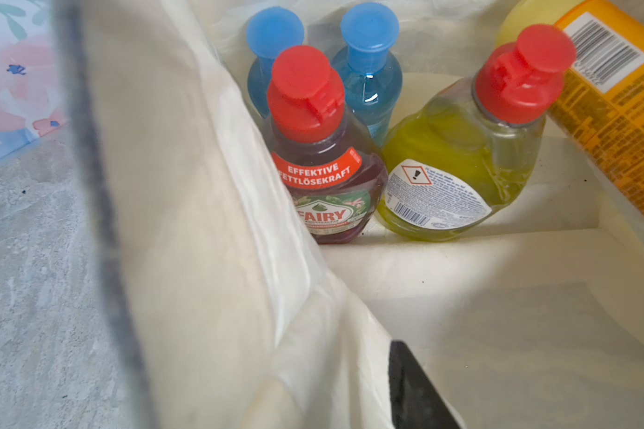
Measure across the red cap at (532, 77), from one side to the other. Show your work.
Physical span ≈ 2.9 cm
Edges: (497, 48), (557, 98)
Apparent span = sqrt((557 - 497)^2 + (98 - 48)^2) = 78 px
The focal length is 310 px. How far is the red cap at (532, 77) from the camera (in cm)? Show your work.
Depth = focal length * physical span / apparent span = 310 * 2.9 / 78 = 11.5 cm
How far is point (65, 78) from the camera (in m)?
0.326
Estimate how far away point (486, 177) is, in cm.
17.1
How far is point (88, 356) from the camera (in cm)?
26.6
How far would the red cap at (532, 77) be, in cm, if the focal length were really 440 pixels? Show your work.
Depth = focal length * physical span / apparent span = 440 * 2.9 / 78 = 16.4 cm
